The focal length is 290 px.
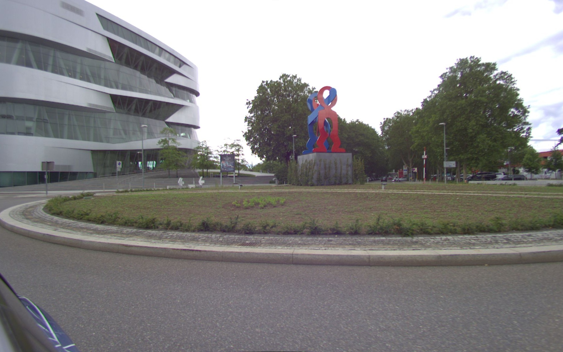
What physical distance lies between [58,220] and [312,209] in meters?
7.79

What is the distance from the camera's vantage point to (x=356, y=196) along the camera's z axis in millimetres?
12239

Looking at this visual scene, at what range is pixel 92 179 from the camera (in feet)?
258

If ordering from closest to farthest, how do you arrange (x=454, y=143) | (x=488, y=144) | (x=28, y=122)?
(x=488, y=144)
(x=454, y=143)
(x=28, y=122)

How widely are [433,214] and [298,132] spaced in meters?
50.6

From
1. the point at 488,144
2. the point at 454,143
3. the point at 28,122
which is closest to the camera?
the point at 488,144

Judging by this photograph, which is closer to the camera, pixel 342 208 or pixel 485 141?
pixel 342 208

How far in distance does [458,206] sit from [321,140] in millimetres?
13508

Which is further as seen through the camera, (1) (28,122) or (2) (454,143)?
(1) (28,122)

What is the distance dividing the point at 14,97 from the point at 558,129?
108576mm

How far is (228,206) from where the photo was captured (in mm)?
10804

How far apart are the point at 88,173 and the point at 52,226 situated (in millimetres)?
81583

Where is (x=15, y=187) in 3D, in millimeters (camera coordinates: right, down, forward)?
(-56976, 2620, 63733)

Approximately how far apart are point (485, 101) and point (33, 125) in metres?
90.8

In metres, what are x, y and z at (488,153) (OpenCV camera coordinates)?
(34.58, -3.39, 47.77)

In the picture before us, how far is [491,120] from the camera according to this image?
47253 millimetres

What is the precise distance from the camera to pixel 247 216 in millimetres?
8730

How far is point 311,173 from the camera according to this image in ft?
66.1

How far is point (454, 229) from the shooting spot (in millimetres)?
5922

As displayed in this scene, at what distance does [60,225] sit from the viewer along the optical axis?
8152 millimetres

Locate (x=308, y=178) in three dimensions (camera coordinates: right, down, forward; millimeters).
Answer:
(2214, 270, 20855)

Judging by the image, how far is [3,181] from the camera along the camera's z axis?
62.9m
